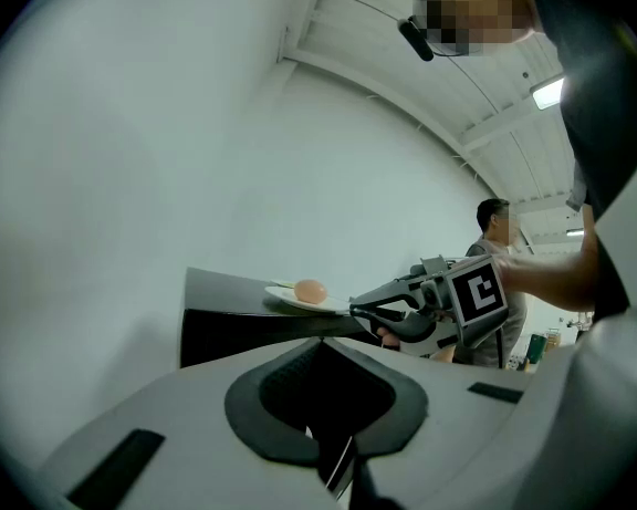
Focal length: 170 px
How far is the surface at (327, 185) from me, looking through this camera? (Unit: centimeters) 100.8 cm
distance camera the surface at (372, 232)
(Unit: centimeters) 110.1 cm
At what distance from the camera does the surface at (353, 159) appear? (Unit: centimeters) 106.7 cm
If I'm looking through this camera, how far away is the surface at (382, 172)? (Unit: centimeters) 113.7 cm
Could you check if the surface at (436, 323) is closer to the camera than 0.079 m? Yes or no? No
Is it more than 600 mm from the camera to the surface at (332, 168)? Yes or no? Yes
